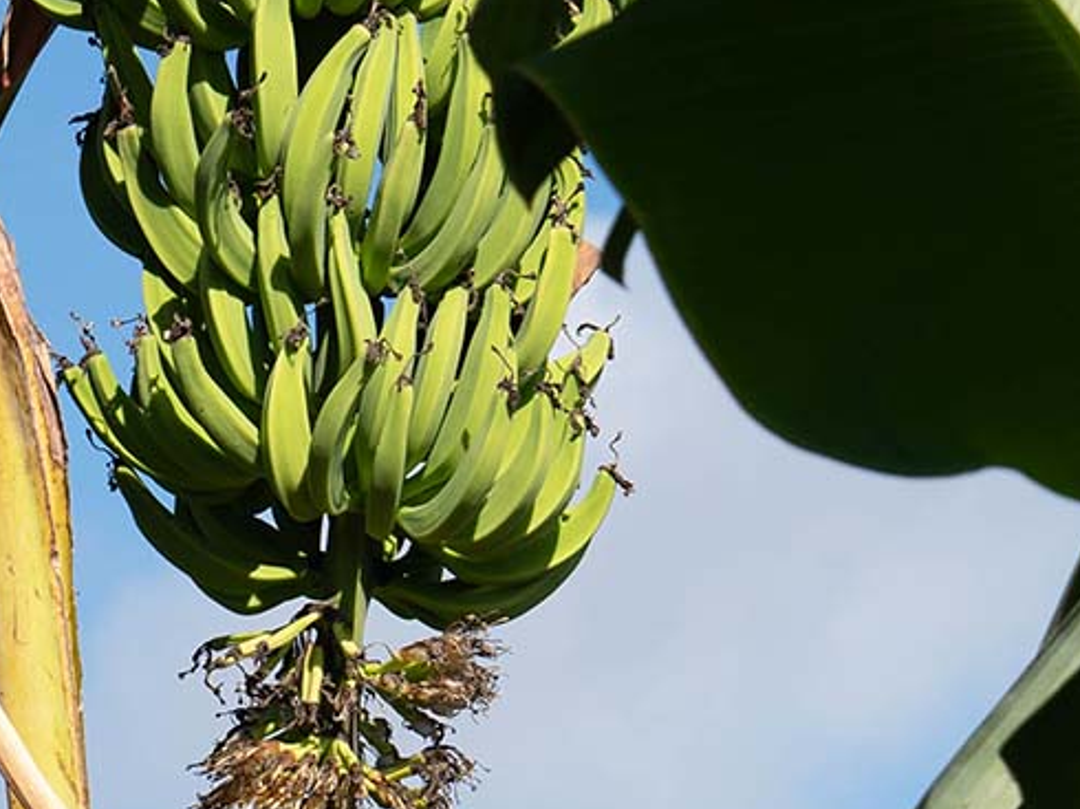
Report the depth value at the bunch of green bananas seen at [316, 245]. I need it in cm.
240.4 cm

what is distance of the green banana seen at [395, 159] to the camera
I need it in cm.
241.3 cm

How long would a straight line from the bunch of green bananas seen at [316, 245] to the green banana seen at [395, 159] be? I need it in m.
0.072 m

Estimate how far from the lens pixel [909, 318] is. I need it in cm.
146.6 cm

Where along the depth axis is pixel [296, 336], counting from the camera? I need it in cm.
238.1 cm

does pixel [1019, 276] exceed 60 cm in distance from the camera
yes

